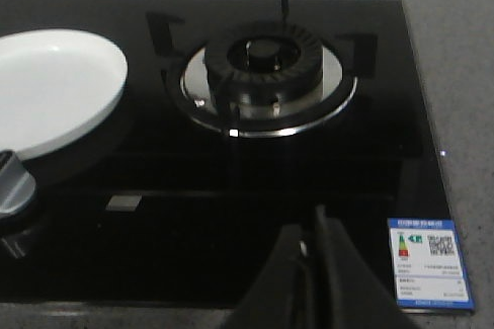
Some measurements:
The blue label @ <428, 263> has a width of 1.8 in.
